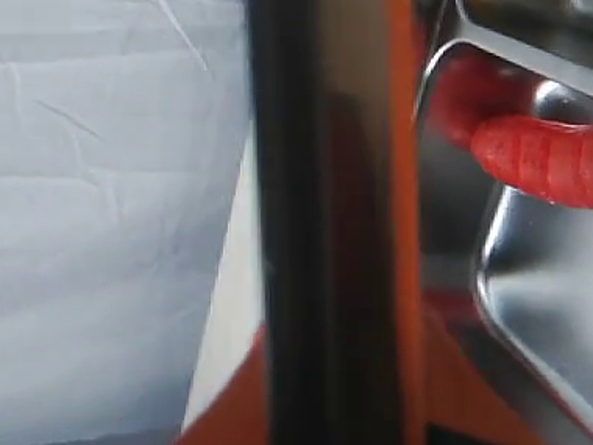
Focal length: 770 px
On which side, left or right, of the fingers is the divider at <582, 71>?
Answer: Right
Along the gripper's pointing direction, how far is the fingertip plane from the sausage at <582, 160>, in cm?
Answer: 13.2 centimeters
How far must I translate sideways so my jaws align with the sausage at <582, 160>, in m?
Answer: Right 0.075 meters
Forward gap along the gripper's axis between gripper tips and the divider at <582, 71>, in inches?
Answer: 4.9 inches
